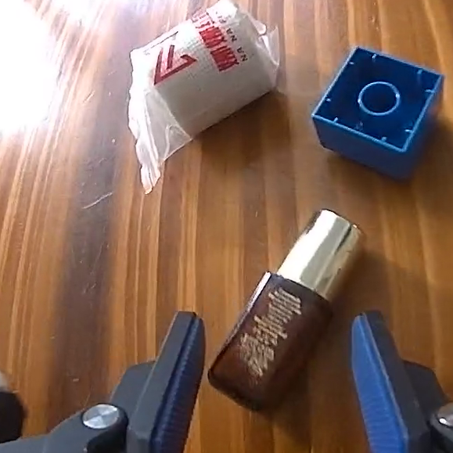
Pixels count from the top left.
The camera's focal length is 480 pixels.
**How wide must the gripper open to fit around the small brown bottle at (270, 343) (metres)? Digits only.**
0.022

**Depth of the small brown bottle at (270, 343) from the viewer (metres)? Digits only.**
0.125

